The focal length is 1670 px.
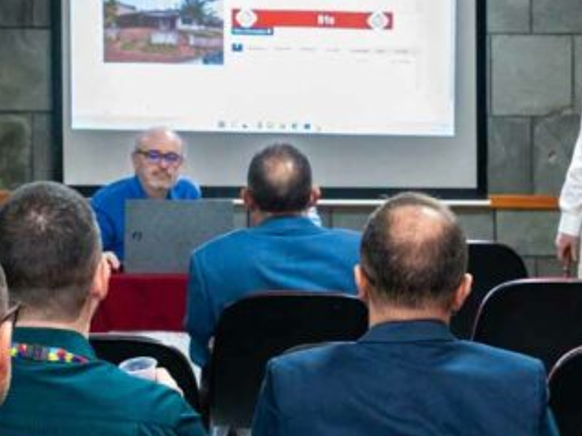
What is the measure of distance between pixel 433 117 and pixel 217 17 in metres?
1.18

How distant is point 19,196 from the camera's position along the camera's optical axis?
3.01m

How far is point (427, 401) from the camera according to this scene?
8.95 feet

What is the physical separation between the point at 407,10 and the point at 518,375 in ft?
18.7

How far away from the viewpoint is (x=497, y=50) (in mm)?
8388

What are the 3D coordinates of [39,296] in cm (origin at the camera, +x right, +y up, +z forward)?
(-42, -13, 284)

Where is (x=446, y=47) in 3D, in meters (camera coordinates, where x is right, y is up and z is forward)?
(0.77, 0.85, 8.31)

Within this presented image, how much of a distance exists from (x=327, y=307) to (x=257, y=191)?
2.01 ft

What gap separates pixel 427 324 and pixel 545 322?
4.92 feet

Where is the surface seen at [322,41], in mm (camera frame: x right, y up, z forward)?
(156, 872, 8289)

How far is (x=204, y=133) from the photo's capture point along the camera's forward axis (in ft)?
27.5

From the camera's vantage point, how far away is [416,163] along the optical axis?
8418 millimetres

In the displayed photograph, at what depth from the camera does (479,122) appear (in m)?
8.39

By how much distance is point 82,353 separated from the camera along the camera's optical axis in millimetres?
2740

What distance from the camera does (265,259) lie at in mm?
4595

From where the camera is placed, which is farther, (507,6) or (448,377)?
(507,6)

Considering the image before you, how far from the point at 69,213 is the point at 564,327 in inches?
70.2

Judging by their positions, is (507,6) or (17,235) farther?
(507,6)

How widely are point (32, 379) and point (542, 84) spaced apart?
6075 millimetres

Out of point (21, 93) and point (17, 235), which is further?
point (21, 93)

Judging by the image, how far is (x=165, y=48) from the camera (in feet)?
27.3
